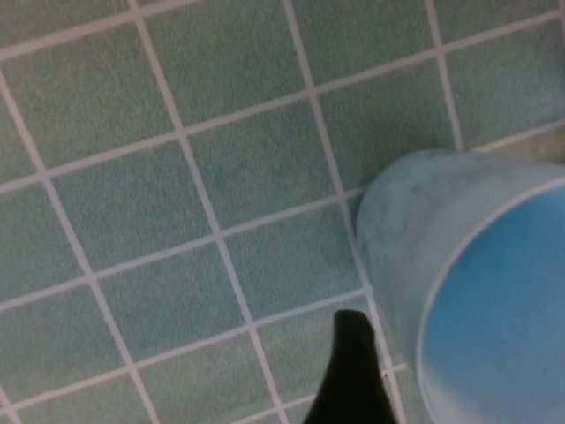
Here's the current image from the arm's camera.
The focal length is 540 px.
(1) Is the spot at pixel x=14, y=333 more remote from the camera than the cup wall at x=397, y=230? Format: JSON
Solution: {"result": true}
